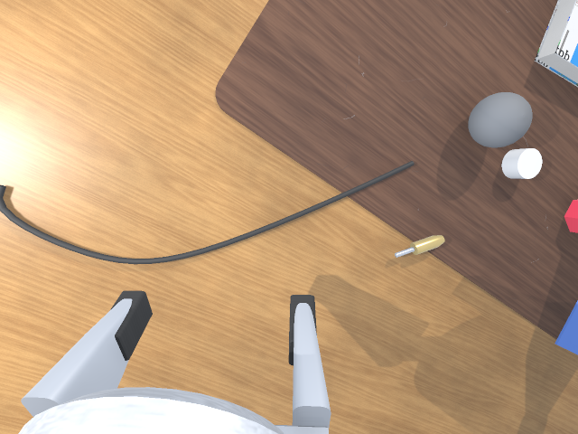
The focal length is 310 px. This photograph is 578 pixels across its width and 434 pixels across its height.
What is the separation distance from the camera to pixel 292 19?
0.736 ft

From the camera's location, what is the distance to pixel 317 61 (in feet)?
0.763

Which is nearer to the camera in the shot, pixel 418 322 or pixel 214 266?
pixel 214 266

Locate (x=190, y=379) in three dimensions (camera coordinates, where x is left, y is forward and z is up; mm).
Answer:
(79, 247, -130)

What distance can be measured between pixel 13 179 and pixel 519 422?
51.5 centimetres

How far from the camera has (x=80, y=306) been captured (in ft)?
0.728

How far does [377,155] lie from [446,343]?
0.640 feet

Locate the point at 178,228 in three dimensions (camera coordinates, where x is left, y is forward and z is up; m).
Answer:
(0.082, 0.229, -0.008)

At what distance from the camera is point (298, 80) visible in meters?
0.231

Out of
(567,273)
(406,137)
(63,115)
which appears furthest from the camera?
(567,273)

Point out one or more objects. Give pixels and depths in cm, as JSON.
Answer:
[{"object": "cap", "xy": [522, 164], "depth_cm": 26.8}, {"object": "plug", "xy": [423, 245], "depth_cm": 26.4}, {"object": "ball", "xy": [499, 119], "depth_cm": 23.2}]

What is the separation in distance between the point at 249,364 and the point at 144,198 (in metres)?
0.158

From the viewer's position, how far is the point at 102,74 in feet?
0.671

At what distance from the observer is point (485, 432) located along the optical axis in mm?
327

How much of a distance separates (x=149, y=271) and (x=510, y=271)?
0.329m

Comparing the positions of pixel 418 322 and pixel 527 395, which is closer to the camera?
pixel 418 322

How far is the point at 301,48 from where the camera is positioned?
0.229 meters

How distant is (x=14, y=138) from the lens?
7.83 inches
